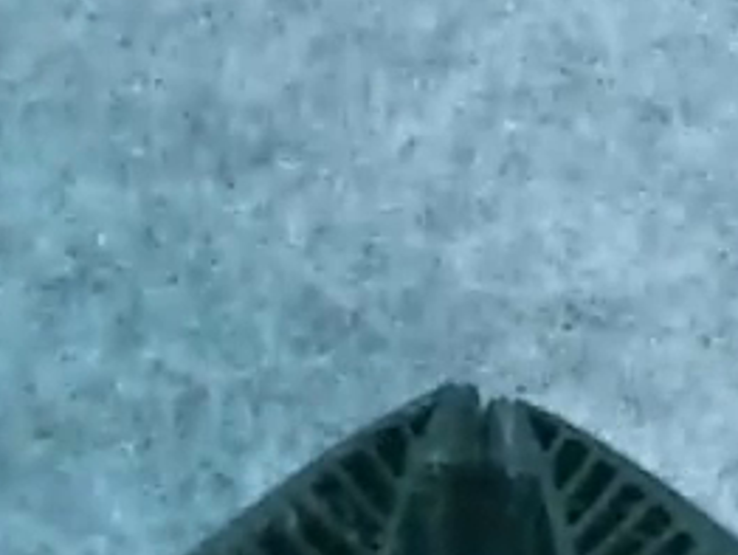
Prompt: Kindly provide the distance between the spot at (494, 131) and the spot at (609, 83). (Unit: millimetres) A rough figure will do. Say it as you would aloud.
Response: Fifteen millimetres

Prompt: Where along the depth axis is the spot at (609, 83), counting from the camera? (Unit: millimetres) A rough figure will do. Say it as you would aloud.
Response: One hundred forty-four millimetres

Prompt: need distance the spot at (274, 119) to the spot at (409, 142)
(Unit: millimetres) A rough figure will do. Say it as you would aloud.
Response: Sixteen millimetres

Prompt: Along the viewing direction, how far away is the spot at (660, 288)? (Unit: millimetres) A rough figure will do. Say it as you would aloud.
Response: One hundred forty-one millimetres

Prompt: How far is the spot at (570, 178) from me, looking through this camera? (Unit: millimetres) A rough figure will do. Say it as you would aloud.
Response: One hundred forty-four millimetres

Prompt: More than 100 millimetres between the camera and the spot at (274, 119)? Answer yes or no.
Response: Yes

